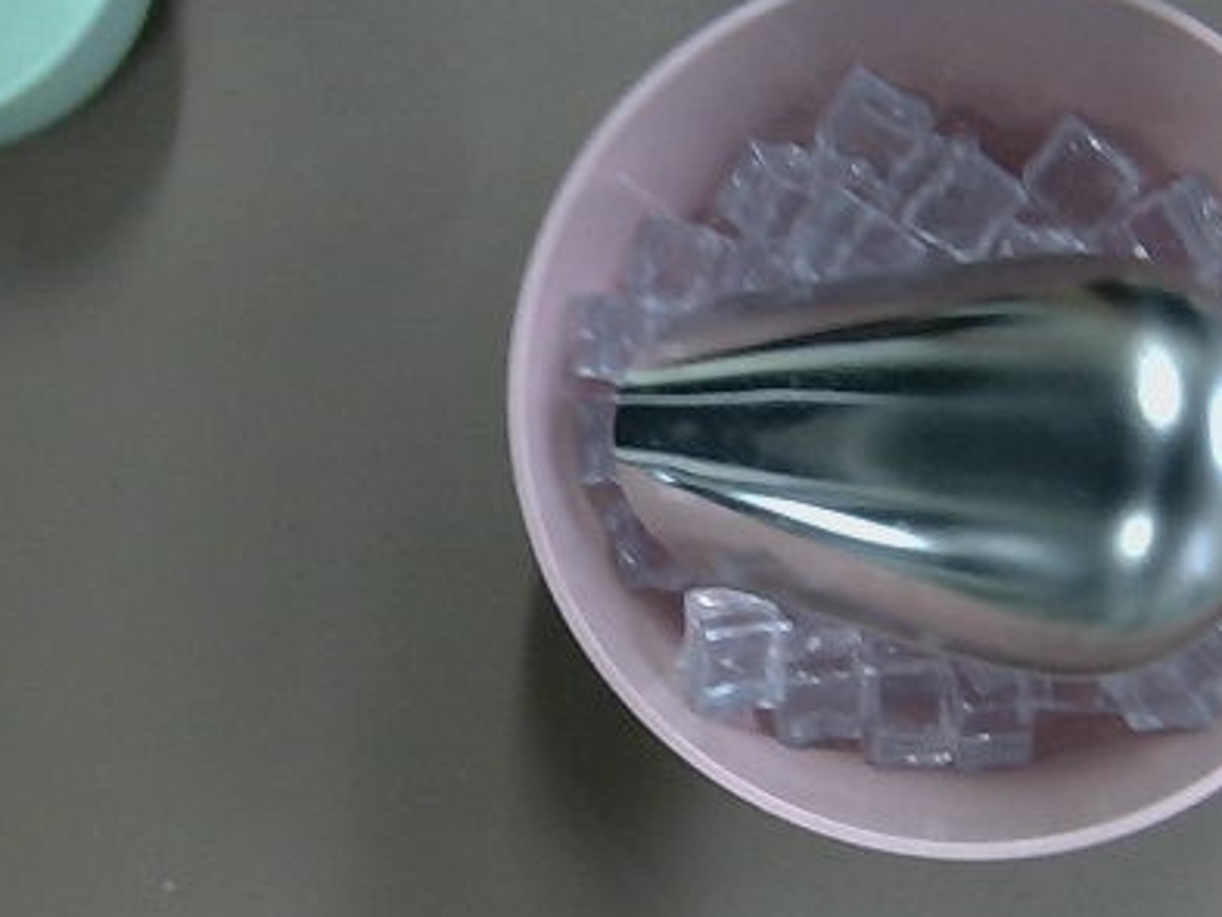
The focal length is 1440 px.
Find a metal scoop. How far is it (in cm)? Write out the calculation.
Location: (1018, 461)
Opposite edges: (1186, 287), (1186, 638)
Apparent size = 638 - 287 = 351 px
Real size: about 7.5 cm
Distance = focal length * real size / apparent size = 1440 * 7.5 / 351 = 30.8 cm
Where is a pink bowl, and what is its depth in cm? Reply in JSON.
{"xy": [1018, 48], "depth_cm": 34.4}
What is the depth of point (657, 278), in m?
0.345
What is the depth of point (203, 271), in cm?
41.6
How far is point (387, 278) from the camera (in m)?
0.415
